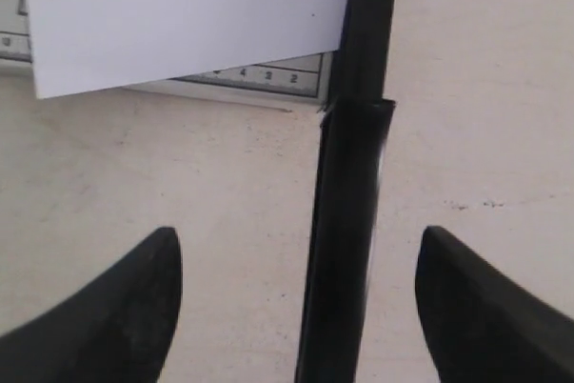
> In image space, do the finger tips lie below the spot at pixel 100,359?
no
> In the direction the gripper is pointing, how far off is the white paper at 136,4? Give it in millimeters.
92
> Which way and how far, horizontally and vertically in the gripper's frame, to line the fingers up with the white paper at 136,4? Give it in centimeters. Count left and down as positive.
[6, -6]
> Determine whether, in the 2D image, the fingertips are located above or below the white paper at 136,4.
below
